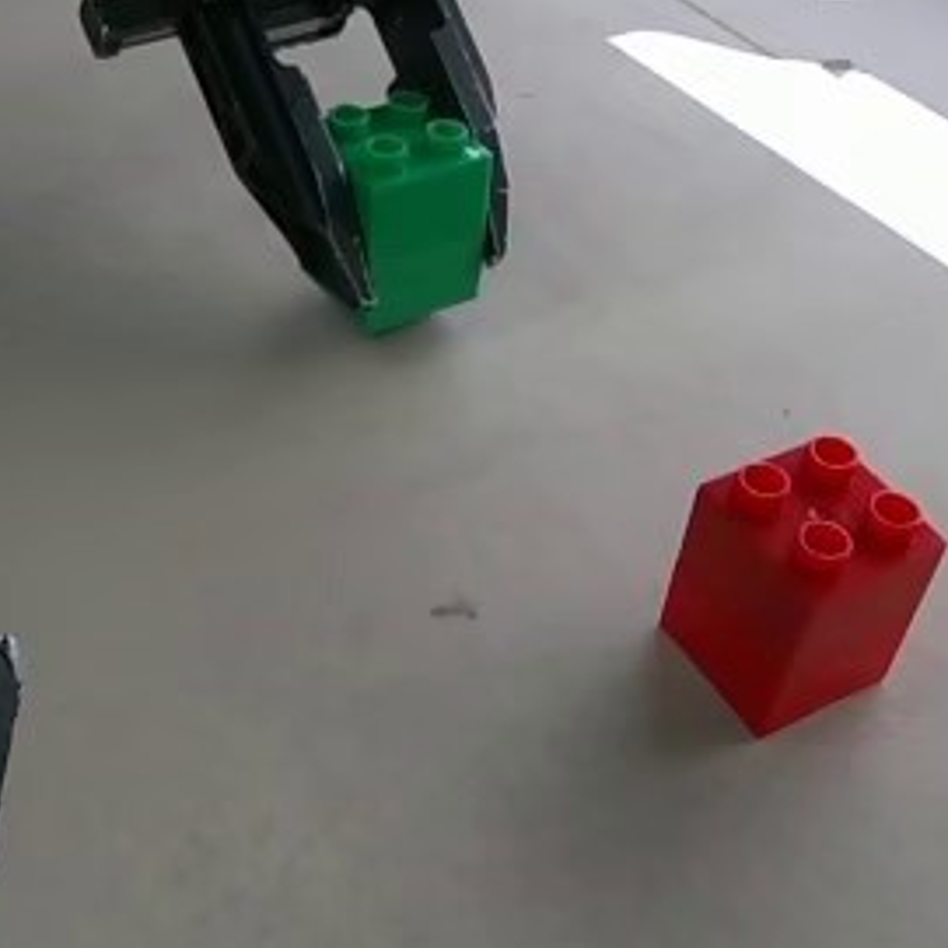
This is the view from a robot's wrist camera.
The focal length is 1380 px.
Operator: Estimate the camera's range to the red cube. Roughly is fine.
Robot: Roughly 211 millimetres
Operator: Tell me how wide the red cube is. Roughly is fine.
Robot: Roughly 44 millimetres
